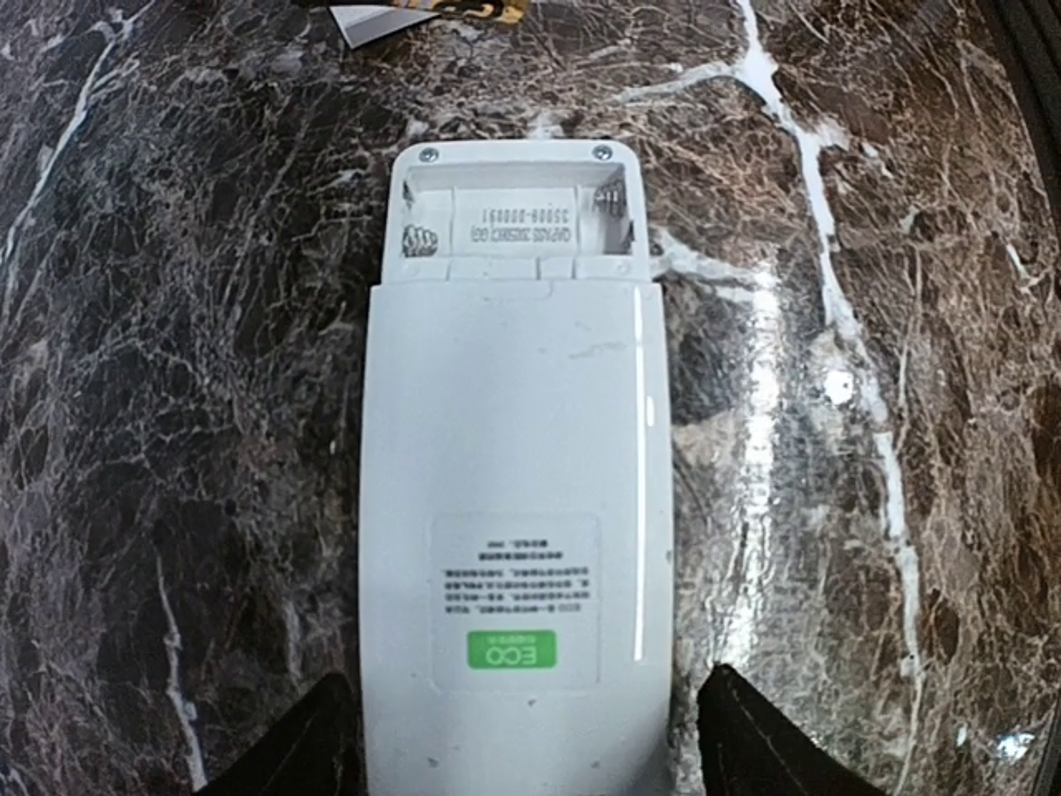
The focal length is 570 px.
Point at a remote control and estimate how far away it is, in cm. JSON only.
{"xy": [514, 481], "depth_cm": 9.5}
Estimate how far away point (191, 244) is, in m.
0.124
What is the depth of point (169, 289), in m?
0.122
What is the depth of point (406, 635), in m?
0.090
